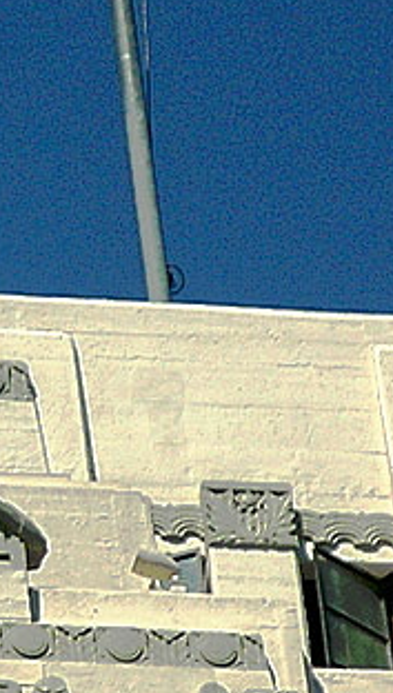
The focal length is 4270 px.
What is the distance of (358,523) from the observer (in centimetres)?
3545

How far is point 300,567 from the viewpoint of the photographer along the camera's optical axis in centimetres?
3439

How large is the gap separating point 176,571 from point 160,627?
5.23 feet

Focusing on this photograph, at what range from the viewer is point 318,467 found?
3591 cm

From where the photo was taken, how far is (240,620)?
107ft

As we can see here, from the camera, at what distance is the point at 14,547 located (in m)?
32.5

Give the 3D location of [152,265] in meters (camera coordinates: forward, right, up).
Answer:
(37.87, -0.39, 0.72)

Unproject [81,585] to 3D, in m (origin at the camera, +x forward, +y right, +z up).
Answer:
(33.18, -0.90, -1.85)

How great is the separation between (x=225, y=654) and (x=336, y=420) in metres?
4.55

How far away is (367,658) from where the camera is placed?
114 ft

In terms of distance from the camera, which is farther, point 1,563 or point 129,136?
point 129,136

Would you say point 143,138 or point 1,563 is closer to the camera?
point 1,563

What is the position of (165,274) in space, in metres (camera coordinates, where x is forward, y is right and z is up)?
(37.87, -0.28, 0.64)

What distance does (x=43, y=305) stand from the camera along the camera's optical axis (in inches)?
1438

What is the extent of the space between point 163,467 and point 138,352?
1.26 meters

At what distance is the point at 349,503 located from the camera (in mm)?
35696

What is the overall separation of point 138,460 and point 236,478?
0.84 m

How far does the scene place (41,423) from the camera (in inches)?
1401

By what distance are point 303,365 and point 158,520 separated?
250cm

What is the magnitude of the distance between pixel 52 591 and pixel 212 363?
4515 mm
